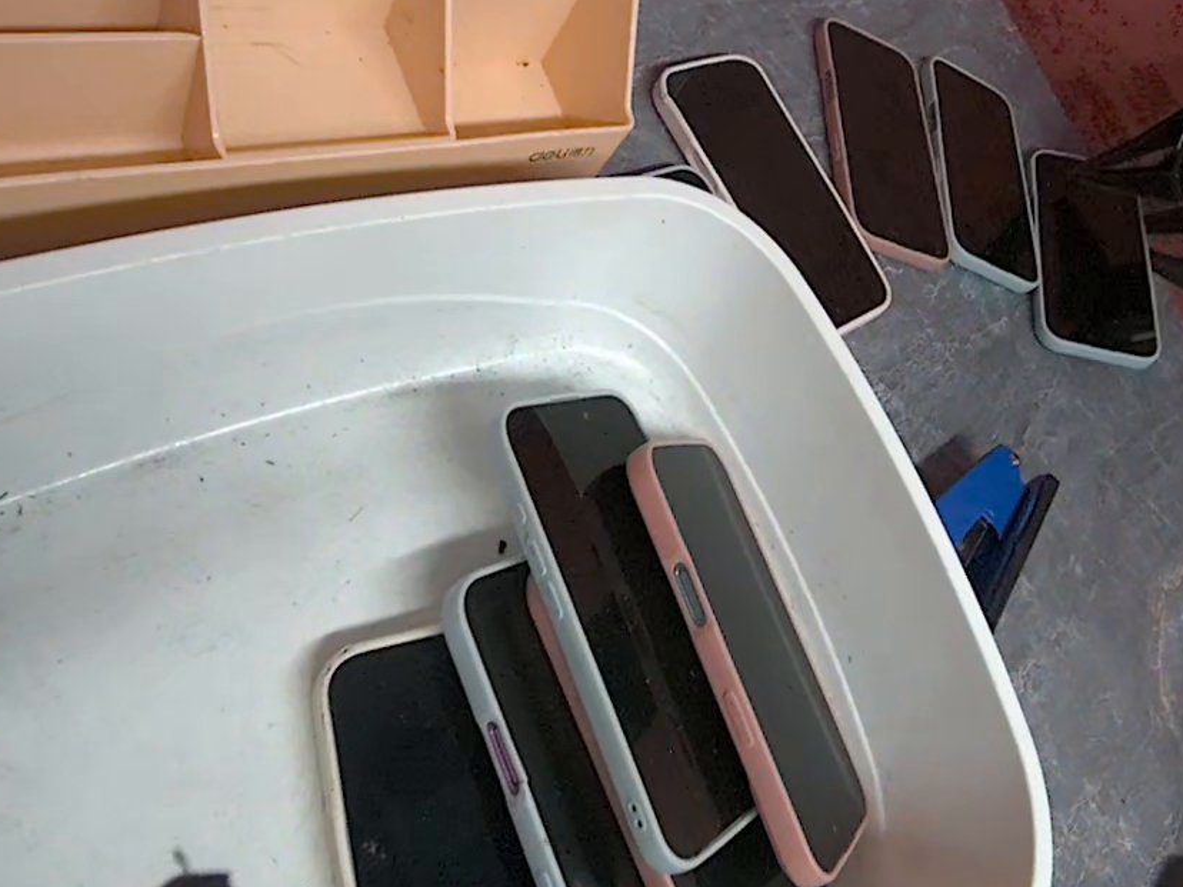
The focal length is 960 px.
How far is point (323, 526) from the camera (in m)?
0.316
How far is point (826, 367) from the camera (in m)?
0.367
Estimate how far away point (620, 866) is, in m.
0.296
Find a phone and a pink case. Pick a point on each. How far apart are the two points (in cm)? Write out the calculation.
Phone: at (726, 116), depth ≈ 49.3 cm
Pink case: at (792, 849), depth ≈ 30.9 cm
Gap across the image ≈ 26.6 cm
Depth gap = 49.3 − 30.9 = 18.4 cm
Total distance = √(gap across the image² + depth gap²) = √(26.6² + 18.4²) = 32.3 cm
